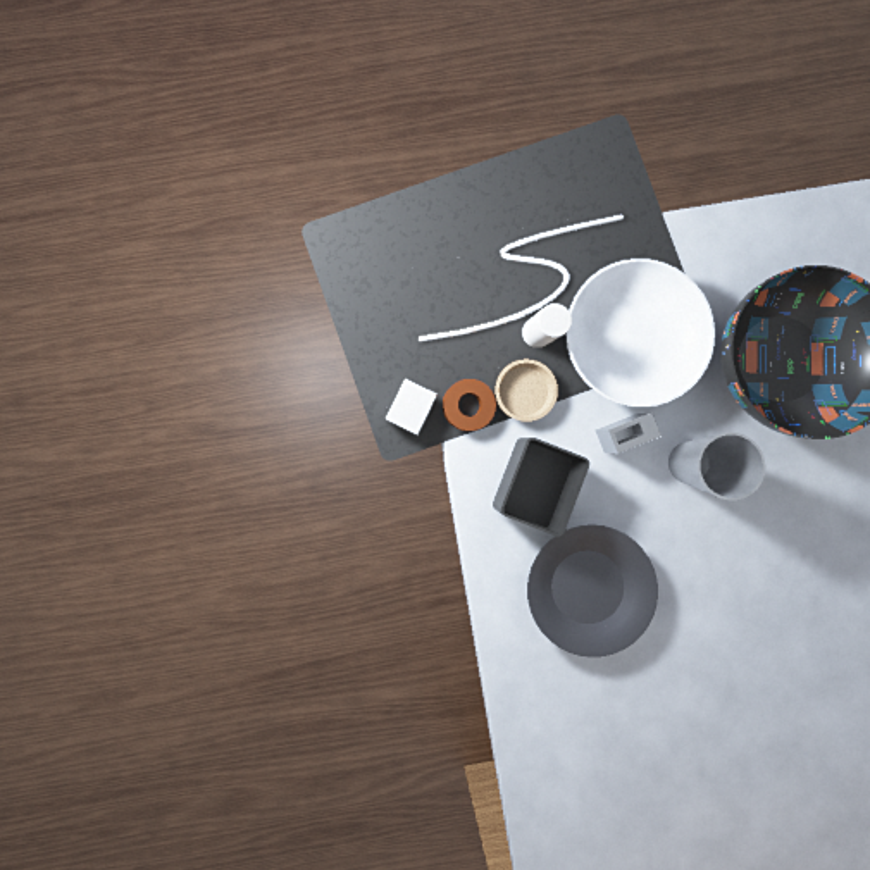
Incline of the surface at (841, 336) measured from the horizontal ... 36 degrees
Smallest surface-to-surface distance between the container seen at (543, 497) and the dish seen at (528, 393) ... 21 mm
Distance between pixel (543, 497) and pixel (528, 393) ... 141 mm
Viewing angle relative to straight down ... 5 degrees
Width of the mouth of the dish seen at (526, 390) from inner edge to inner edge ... 73 mm
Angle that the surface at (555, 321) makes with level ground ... 0 degrees
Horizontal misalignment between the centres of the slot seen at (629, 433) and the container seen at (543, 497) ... 129 mm
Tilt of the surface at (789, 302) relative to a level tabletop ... 34 degrees
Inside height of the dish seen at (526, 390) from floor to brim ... 15 mm
